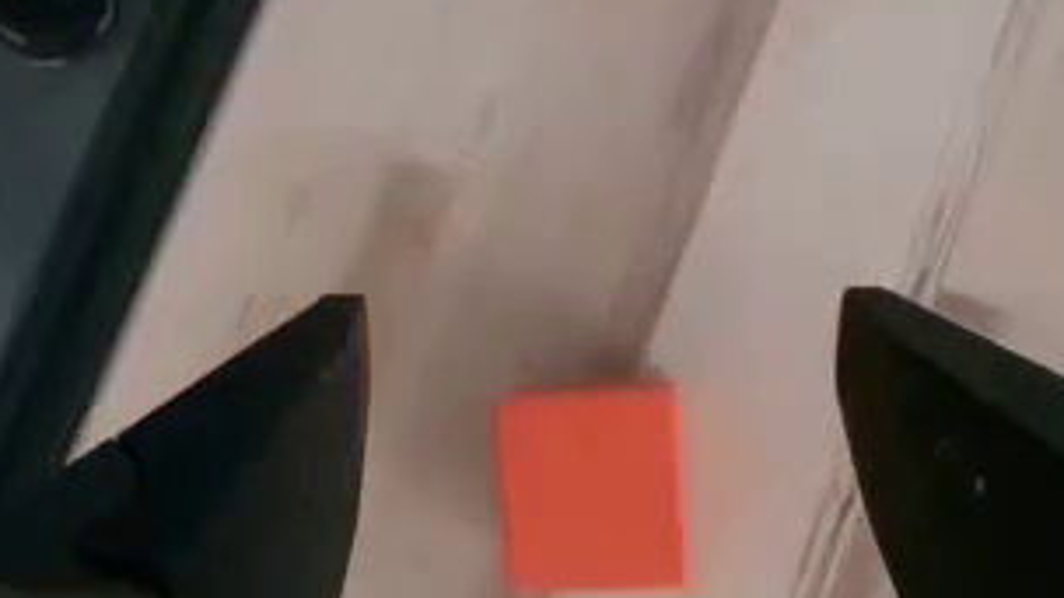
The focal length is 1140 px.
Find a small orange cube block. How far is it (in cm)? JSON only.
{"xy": [582, 438], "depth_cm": 17.8}
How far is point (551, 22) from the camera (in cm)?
21.8
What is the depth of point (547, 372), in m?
0.208
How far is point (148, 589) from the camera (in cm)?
5.8
